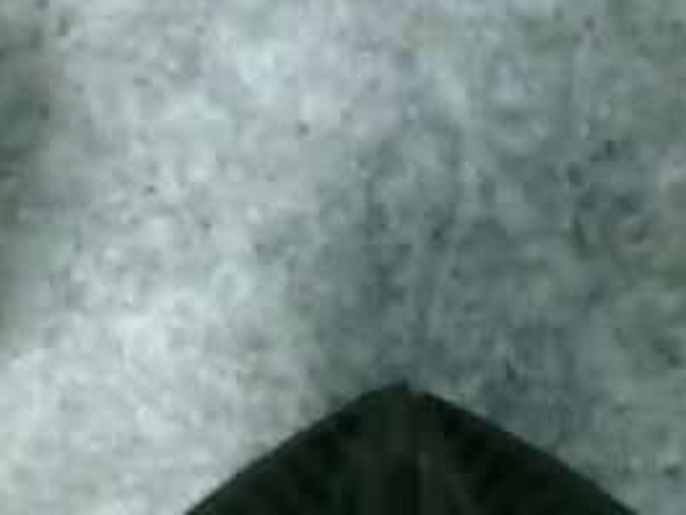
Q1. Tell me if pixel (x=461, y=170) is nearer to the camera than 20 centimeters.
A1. Yes.

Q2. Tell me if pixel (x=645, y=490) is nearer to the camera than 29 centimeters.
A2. Yes.

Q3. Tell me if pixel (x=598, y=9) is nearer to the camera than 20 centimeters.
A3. Yes.

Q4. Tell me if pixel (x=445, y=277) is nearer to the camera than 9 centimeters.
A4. No.

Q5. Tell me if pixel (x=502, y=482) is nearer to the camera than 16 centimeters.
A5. Yes.

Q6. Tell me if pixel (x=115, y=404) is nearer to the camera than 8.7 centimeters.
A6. No.

